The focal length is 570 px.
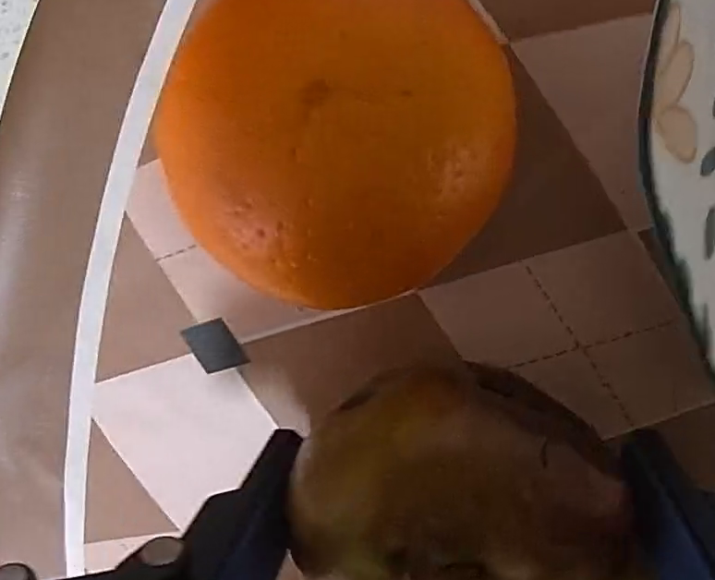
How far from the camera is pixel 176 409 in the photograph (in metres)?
0.138

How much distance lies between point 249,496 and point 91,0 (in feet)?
0.411

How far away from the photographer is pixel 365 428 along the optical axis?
9.5 cm

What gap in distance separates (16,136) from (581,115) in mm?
146

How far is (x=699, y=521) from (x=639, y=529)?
1.9 centimetres

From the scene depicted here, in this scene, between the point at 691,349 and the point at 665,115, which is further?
the point at 691,349

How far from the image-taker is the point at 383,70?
2.91 inches

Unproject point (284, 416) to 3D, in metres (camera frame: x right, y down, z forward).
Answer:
(-0.018, 0.030, 0.133)

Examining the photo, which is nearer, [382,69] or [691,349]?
[382,69]

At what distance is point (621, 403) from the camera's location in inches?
4.71

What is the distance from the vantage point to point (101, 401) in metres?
0.142

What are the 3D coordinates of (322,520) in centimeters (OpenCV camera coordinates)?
(-0.7, 3.9, 9.2)

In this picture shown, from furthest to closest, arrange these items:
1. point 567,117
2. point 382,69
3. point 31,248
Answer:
point 31,248 > point 567,117 > point 382,69

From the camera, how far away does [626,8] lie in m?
0.104

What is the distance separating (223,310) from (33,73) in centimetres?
8.6

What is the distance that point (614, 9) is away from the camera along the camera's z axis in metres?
0.104

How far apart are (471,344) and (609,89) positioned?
6.4 cm

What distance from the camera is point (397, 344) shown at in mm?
125

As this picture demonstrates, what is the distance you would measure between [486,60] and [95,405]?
13.0 centimetres

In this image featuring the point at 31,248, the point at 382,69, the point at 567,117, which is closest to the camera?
the point at 382,69

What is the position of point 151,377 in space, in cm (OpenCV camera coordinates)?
(-5.4, 2.2, 13.8)

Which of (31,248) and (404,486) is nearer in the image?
(404,486)

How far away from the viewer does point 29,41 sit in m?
0.128
